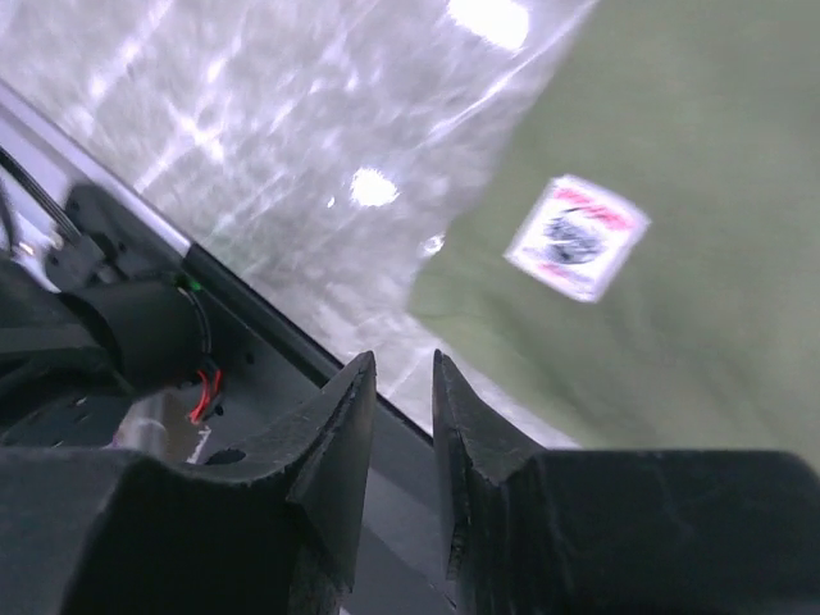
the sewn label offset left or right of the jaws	Right by 7.2 centimetres.
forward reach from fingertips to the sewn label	7.9 centimetres.
